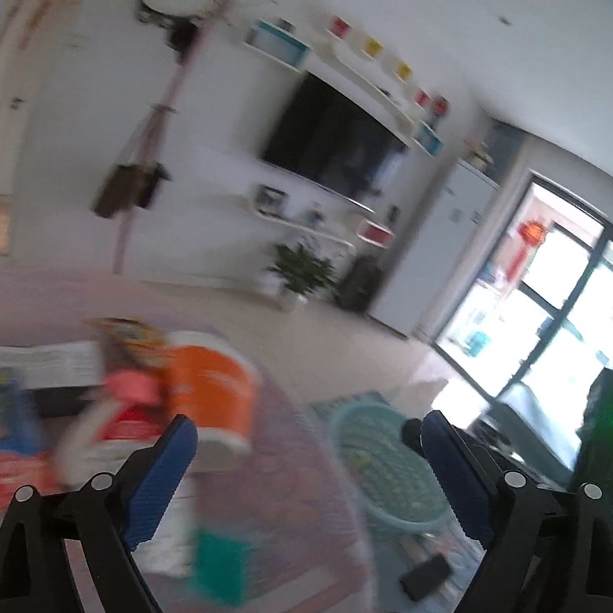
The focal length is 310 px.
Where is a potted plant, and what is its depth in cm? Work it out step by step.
Pixel: (303, 271)
Opposite edges: (282, 278), (331, 261)
Size in the image = sqrt((331 - 282)**2 + (278 - 261)**2) = 52 px
True size ~ 36.3 cm
Depth = focal length * true size / size in the image = 310 * 36.3 / 52 = 216.4 cm
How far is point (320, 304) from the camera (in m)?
2.58
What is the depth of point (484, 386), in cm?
277.9
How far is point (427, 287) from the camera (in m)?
2.60
